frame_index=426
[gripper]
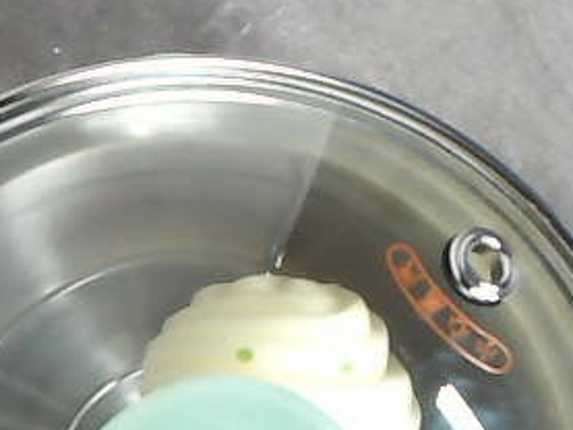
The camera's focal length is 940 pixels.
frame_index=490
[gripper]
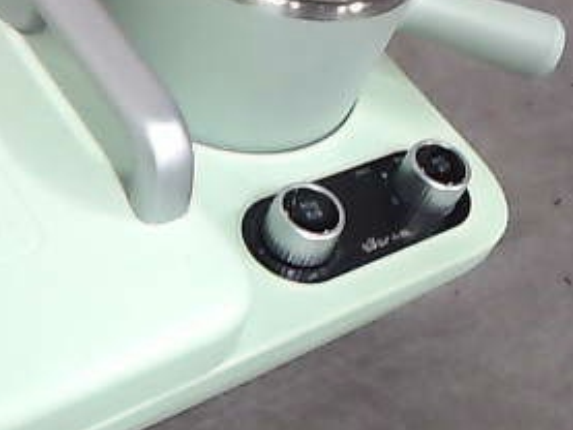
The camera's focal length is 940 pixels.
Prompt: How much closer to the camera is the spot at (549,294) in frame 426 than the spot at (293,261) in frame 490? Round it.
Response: 0.24 metres.

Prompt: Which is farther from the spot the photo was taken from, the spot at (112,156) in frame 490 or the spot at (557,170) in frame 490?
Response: The spot at (557,170) in frame 490.

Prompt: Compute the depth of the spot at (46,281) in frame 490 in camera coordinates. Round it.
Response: Approximately 0.33 metres.

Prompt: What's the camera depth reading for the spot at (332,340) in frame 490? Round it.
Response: Approximately 0.42 metres.

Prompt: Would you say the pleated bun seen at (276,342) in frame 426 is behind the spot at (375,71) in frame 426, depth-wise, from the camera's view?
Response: No.

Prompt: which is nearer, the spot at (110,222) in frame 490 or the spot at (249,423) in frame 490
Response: The spot at (110,222) in frame 490.

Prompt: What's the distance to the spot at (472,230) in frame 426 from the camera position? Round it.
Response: Approximately 0.17 metres.

